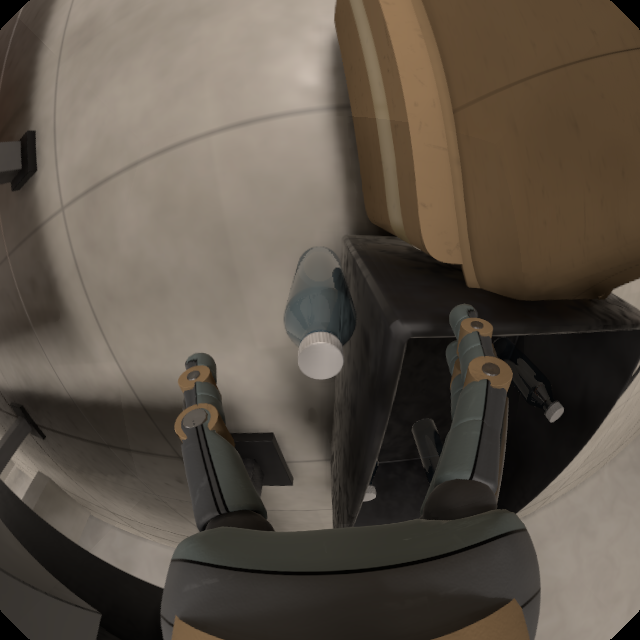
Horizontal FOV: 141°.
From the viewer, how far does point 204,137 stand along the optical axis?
1.033ft

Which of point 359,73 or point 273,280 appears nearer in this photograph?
point 359,73

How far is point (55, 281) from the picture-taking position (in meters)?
0.410

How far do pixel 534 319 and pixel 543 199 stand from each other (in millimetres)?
78

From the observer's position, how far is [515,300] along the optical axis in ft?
0.527

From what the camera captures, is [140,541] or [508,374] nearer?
[508,374]

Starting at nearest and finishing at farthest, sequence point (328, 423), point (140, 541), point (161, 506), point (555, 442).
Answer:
1. point (555, 442)
2. point (328, 423)
3. point (161, 506)
4. point (140, 541)

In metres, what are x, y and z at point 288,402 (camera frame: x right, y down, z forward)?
(-0.070, 0.184, 0.557)

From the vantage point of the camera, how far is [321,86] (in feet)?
0.930

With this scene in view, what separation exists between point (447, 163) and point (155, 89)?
488 mm

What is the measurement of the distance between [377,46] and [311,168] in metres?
0.233

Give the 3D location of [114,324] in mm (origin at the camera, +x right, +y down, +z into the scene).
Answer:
(-470, 10, 466)

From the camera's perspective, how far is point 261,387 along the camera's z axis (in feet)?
1.763

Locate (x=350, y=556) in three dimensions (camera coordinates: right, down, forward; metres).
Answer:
(0.005, 0.035, 0.027)

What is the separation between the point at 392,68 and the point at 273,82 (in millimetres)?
275

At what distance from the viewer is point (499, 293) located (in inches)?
6.68

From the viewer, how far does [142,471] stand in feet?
2.569

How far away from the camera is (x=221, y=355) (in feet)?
1.639

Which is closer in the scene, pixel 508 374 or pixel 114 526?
pixel 508 374

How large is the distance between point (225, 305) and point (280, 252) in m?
0.142

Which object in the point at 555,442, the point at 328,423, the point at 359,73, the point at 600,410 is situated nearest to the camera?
the point at 359,73

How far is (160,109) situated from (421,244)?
1.545 ft

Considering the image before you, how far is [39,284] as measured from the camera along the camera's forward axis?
0.409 metres
